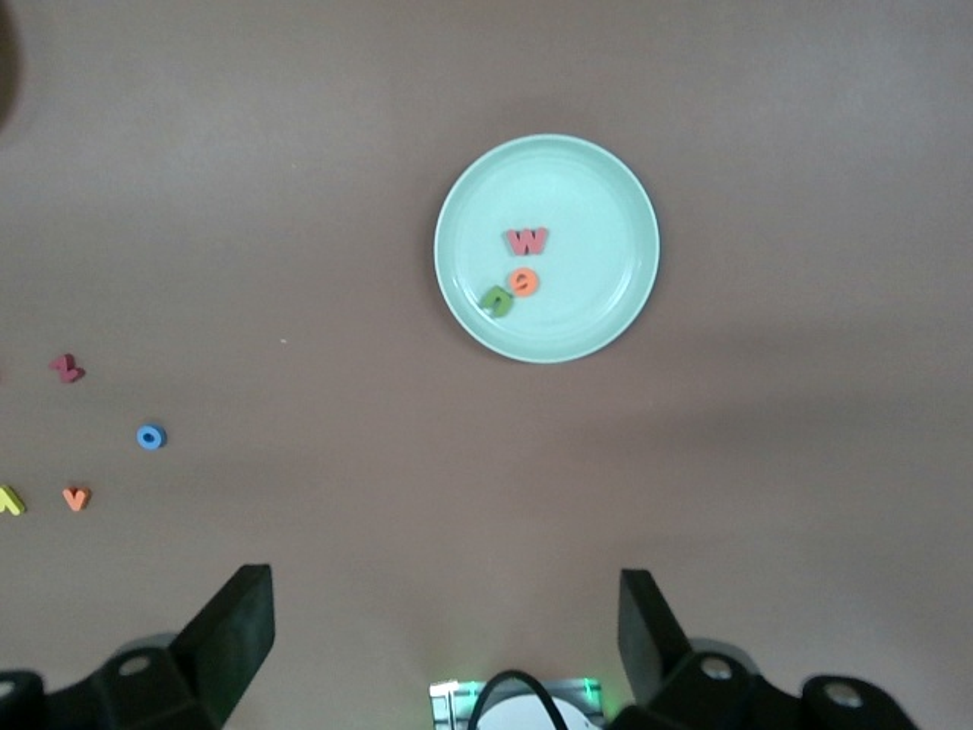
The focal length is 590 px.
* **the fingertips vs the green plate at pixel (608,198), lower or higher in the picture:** lower
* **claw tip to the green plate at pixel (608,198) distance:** 17.0 in
